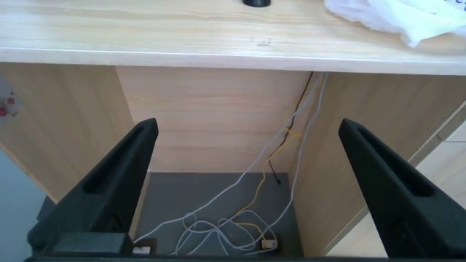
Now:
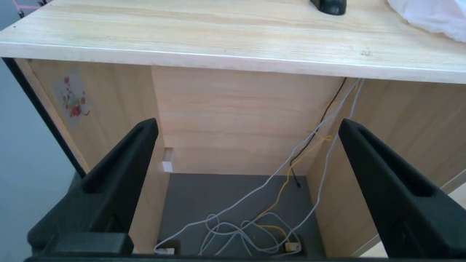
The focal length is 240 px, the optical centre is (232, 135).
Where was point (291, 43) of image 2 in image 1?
[190, 36]
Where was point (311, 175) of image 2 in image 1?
[291, 171]
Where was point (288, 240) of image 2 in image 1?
[264, 237]
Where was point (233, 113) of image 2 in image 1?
[203, 111]
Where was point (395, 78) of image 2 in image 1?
[293, 68]
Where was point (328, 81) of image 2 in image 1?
[292, 75]
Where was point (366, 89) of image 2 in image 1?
[330, 82]
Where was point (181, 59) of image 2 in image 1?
[68, 56]
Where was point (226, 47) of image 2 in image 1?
[118, 43]
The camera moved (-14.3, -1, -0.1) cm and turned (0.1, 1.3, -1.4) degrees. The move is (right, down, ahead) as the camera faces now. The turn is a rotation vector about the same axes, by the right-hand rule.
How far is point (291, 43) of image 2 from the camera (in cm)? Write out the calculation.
Same point in image 1: (190, 36)
Lens distortion: small
Corrected for the turn = (190, 36) rotated by (-0.1, -1.3, 1.4) degrees = (187, 35)
Disparity in x = 187 − 291 = -104 px
Pixels from centre = 187 − 232 = -45 px
Depth = (focal length × move right − pixels from centre × move ahead) / disparity = (240 × (-14.3) − (-45) × (-0.1)) / (-104) = (-3432 − 4.5) / (-104) = -3436.5 / (-104) = 33.0 cm
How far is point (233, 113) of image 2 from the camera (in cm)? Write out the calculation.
Same point in image 1: (203, 111)
Lens distortion: small
Corrected for the turn = (203, 111) rotated by (-0.1, -1.3, 1.4) degrees = (198, 111)
Disparity in x = 198 − 233 = -35 px
Pixels from centre = 198 − 232 = -34 px
Depth = (focal length × move right − pixels from centre × move ahead) / disparity = (240 × (-14.3) − (-34) × (-0.1)) / (-35) = (-3432 − 3.4) / (-35) = -3435.4 / (-35) = 98.2 cm
